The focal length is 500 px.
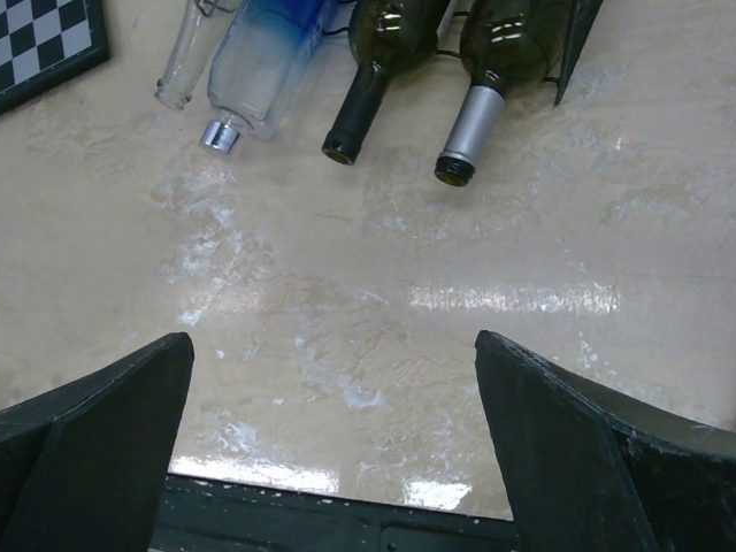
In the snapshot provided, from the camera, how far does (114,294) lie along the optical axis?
0.48 metres

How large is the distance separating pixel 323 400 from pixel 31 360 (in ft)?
1.06

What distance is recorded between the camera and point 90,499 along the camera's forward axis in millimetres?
89

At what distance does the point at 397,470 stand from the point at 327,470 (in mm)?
58

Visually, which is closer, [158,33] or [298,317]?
[298,317]

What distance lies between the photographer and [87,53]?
1.716 feet

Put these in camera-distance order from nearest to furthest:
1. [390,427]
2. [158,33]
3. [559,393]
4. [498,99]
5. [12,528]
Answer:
[12,528], [559,393], [498,99], [390,427], [158,33]

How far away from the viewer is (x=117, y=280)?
485 mm

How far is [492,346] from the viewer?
0.446ft

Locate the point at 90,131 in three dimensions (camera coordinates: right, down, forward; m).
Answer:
(-0.306, -0.159, 0.529)

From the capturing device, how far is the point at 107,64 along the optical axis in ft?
1.77

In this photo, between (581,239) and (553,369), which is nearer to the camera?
(553,369)

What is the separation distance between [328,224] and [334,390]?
14.4 centimetres

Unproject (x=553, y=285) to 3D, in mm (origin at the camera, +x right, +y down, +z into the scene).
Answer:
(141, 8, 390)

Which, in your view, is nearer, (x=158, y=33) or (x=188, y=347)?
(x=188, y=347)

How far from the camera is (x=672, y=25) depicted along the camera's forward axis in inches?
15.99

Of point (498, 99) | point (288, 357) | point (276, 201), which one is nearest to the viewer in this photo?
point (498, 99)

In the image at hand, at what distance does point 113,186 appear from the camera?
0.51 metres

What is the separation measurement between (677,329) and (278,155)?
0.35 meters

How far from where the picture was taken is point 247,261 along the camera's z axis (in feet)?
1.49

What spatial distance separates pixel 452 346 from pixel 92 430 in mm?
332

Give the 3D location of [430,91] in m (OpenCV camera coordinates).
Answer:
(0.054, -0.162, 0.444)

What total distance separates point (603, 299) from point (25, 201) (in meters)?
0.59
